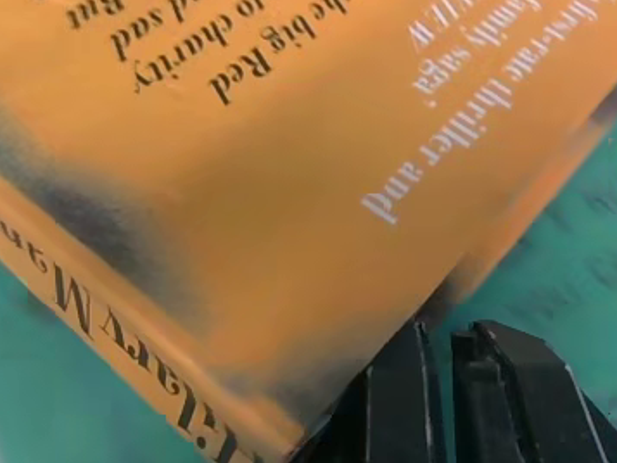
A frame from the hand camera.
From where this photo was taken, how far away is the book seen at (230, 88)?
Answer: Approx. 9.6 cm.
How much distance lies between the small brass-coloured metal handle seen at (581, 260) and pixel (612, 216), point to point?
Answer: I don't see the small brass-coloured metal handle anywhere in the frame.
